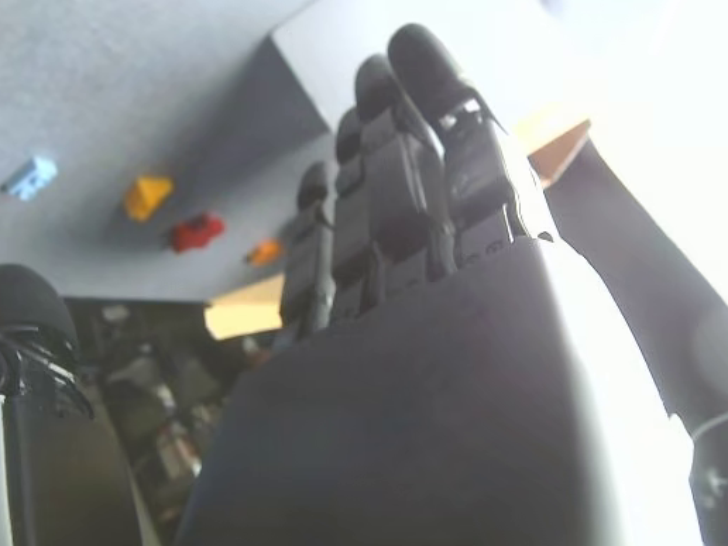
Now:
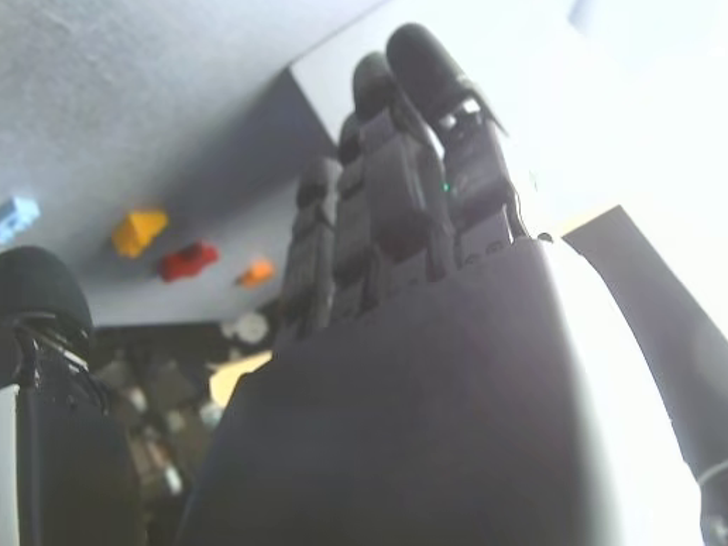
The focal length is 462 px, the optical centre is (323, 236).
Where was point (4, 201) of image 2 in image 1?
[26, 160]
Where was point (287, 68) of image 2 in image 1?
[268, 36]
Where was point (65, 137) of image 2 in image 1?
[76, 100]
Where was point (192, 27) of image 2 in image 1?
out of view
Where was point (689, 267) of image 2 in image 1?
[678, 225]
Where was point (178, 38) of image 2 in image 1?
[168, 6]
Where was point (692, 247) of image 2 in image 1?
[679, 205]
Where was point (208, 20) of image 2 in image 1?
out of view
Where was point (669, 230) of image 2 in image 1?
[657, 190]
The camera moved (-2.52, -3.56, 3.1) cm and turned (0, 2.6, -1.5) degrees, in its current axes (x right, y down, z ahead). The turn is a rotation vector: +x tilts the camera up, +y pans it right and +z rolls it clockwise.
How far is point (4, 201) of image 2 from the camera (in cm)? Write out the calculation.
Match in image 1: (26, 160)
Lens distortion: small
With the camera's turn undone = (26, 160) rotated by (0, -2.6, 1.5) degrees = (-2, 149)
Parallax in y = 149 − 201 = -52 px
Pixels from centre = 149 − 236 = -87 px
Depth = (focal length × move down − pixels from centre × move ahead) / parallax = (462 × (-3.56) − (-87) × 3.1) / (-52) = (-1644.72 − (-269.7)) / (-52) = -1375.02 / (-52) = 26.4 cm
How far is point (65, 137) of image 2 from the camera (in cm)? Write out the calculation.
Match in image 1: (76, 100)
Lens distortion: small
With the camera's turn undone = (76, 100) rotated by (0, -2.6, 1.5) degrees = (52, 90)
Parallax in y = 90 − 137 = -47 px
Pixels from centre = 90 − 236 = -146 px
Depth = (focal length × move down − pixels from centre × move ahead) / parallax = (462 × (-3.56) − (-146) × 3.1) / (-47) = (-1644.72 − (-452.6)) / (-47) = -1192.12 / (-47) = 25.4 cm
